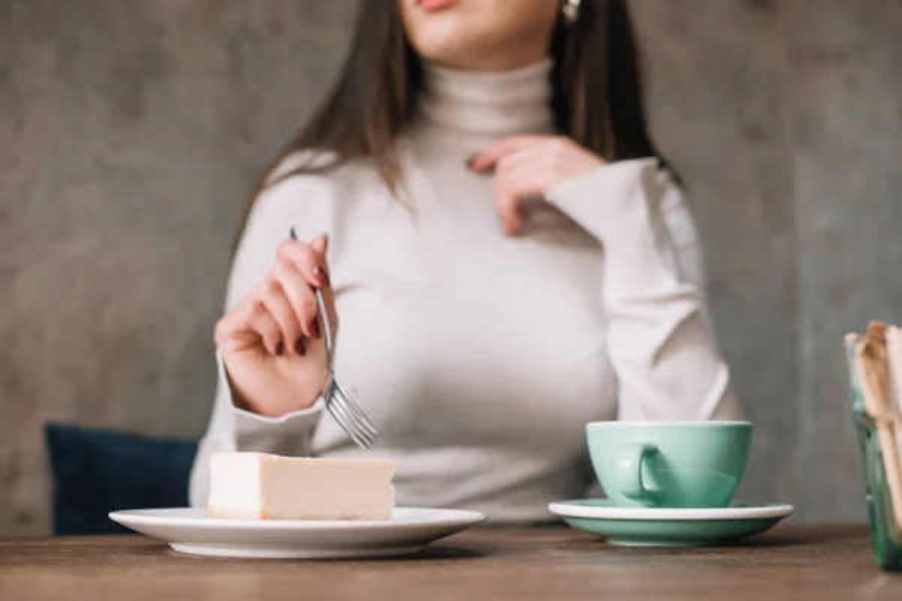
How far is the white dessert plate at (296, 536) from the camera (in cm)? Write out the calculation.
Edge pixels: (111, 517), (485, 517)
Actual span ~ 20.9 cm
Apparent span = 485 - 111 = 374 px
Focal length ~ 1130 px
Distance = focal length * actual span / apparent span = 1130 * 20.9 / 374 = 63.1 cm
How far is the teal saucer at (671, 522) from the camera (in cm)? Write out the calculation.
Edge pixels: (548, 509), (790, 516)
Actual span ~ 15.8 cm
Apparent span = sqrt((790 - 548)**2 + (516 - 509)**2) = 242 px
Distance = focal length * actual span / apparent span = 1130 * 15.8 / 242 = 73.8 cm
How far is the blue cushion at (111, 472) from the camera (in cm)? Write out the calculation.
Edge pixels: (46, 447), (197, 447)
Actual span ~ 19.4 cm
Apparent span = 197 - 46 = 151 px
Distance = focal length * actual span / apparent span = 1130 * 19.4 / 151 = 145.2 cm
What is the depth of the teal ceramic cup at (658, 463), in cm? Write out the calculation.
Edge pixels: (589, 455), (749, 455)
Actual span ~ 10.9 cm
Apparent span = 749 - 589 = 160 px
Distance = focal length * actual span / apparent span = 1130 * 10.9 / 160 = 77.0 cm
